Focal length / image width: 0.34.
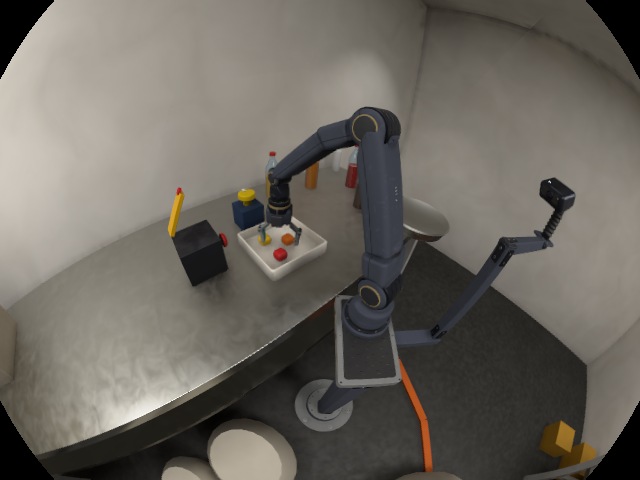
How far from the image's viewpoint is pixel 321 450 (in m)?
0.839

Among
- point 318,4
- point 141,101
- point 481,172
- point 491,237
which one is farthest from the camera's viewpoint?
point 491,237

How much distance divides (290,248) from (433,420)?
1508mm

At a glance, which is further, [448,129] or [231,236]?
[448,129]

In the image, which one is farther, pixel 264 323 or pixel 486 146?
pixel 486 146

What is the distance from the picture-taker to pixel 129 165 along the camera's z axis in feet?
2.094

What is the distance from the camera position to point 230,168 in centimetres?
104.4

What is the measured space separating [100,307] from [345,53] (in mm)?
1860

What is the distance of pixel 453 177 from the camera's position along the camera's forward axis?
1968 mm

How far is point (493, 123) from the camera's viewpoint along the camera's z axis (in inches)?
54.75

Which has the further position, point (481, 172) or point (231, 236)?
point (481, 172)

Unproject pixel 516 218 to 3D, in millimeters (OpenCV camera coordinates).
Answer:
(2023, -221, 1561)

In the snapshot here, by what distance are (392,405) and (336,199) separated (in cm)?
137.7

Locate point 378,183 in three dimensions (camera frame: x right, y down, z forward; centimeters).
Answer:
(9.1, -8.8, 32.0)

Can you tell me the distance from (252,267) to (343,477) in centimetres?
133.3

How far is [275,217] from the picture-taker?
0.570 meters

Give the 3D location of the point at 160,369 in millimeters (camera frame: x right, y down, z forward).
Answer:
(-411, 334, 376)

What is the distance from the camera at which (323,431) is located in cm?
91.4

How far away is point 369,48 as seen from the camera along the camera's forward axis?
44.88 inches

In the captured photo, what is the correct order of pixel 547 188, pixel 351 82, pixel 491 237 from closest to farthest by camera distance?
pixel 547 188
pixel 351 82
pixel 491 237

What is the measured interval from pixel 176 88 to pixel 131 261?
746mm

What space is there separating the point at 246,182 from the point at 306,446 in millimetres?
1617

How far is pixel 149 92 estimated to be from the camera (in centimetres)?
53.6
